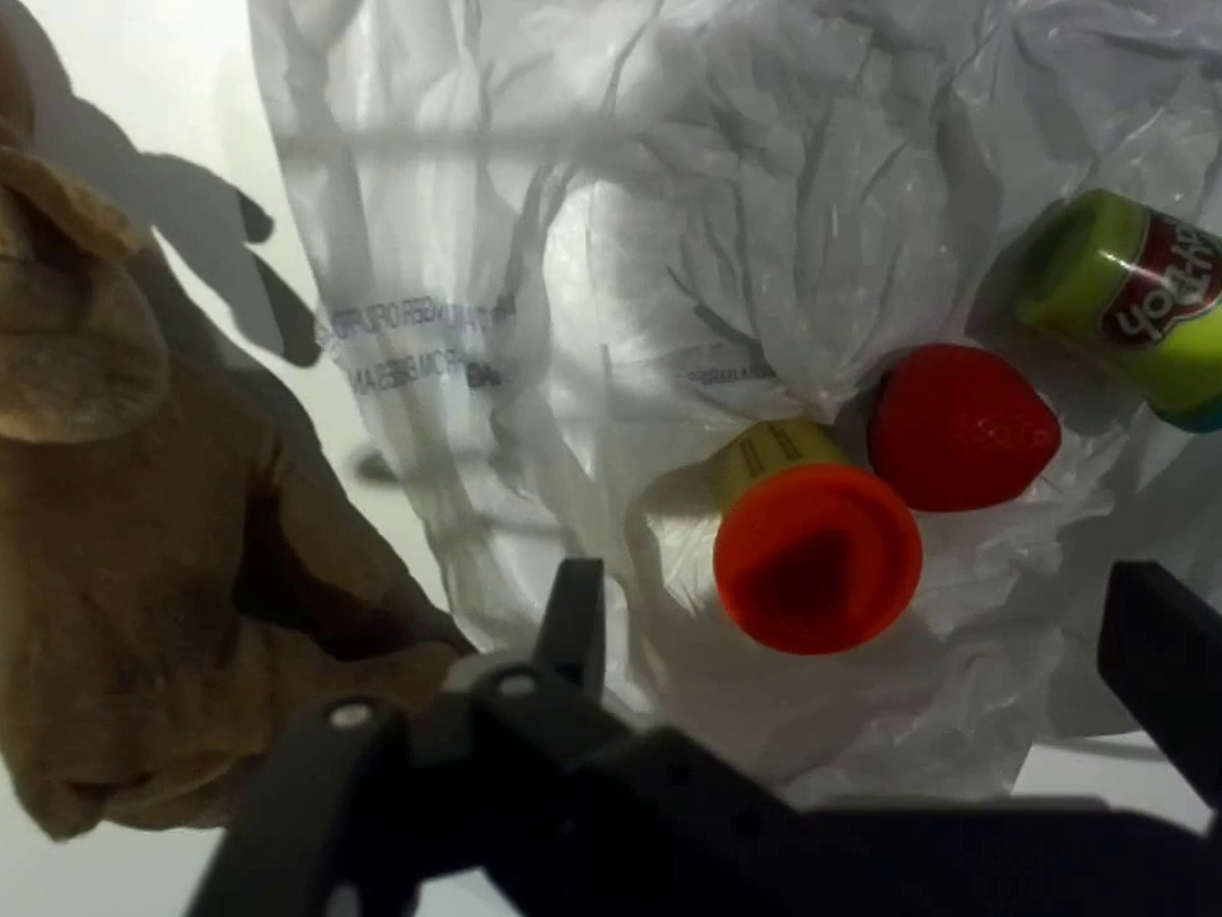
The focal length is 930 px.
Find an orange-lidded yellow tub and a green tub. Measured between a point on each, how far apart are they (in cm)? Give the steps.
Orange-lidded yellow tub: pixel (819, 559), depth ≈ 22.9 cm
Green tub: pixel (1134, 292), depth ≈ 22.3 cm
Difference in the image plane ≈ 9.8 cm
Depth difference = 22.9 − 22.3 = 0.6 cm
Distance = √(difference in the image plane² + depth difference²) = √(9.8² + 0.6²) = 9.8 cm
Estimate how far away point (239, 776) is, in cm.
22.7
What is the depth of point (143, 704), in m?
0.194
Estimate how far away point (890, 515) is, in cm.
22.4
